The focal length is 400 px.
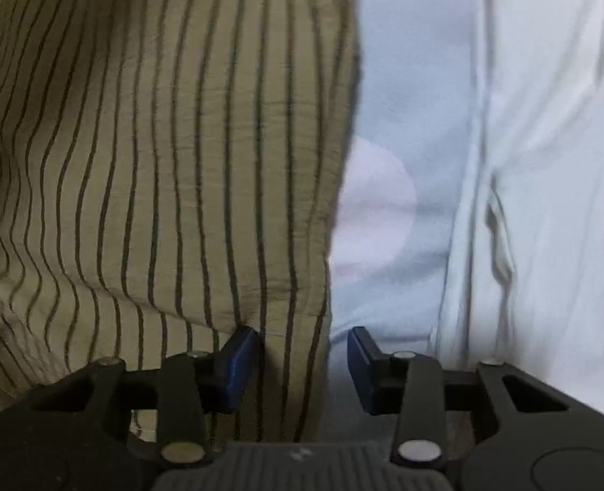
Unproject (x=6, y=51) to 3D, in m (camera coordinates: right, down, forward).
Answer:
(-0.159, -0.102, 0.154)

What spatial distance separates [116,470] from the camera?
48 mm

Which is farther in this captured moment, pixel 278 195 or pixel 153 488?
pixel 278 195

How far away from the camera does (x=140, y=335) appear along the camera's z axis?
143mm

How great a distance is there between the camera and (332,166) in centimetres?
14.2

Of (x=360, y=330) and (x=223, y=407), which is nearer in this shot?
(x=223, y=407)

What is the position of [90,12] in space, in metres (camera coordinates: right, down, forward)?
(-0.102, -0.111, 0.151)

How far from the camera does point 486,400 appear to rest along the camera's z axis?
0.072 m

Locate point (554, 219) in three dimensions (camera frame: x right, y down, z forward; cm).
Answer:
(8.7, -0.9, 12.0)

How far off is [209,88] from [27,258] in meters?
0.116

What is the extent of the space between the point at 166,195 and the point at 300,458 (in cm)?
11.8

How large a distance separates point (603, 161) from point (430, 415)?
11.0cm

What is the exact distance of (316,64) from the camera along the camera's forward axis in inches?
5.55

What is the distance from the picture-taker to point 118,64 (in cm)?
15.0

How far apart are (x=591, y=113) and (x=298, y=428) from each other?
154 mm

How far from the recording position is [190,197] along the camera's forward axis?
14.6 cm

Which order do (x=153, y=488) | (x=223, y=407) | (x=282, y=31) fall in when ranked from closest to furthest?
(x=153, y=488)
(x=223, y=407)
(x=282, y=31)

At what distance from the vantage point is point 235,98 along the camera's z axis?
0.467 feet

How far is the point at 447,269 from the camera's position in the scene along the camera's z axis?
137mm

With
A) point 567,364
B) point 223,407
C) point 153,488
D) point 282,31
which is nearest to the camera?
point 153,488

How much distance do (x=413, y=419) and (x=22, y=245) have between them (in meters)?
0.179

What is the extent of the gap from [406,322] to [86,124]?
0.153m

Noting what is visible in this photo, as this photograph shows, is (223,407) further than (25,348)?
No
